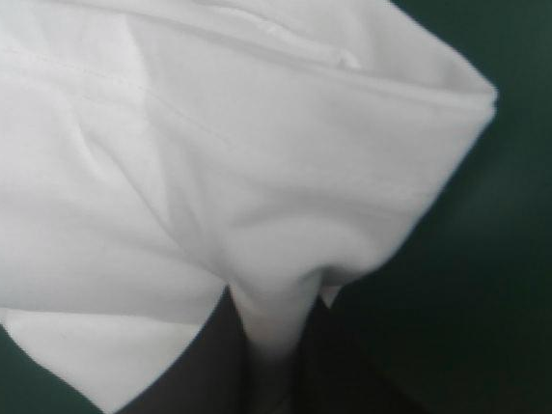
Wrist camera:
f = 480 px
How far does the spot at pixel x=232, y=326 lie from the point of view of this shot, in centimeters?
9.6 cm.
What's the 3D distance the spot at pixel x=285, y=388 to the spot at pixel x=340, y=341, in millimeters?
24 mm.
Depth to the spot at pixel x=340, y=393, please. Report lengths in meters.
0.074 m.
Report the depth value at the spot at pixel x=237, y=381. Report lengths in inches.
3.2 in.
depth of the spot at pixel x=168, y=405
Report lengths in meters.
0.069 m.
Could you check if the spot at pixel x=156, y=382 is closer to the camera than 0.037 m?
No.
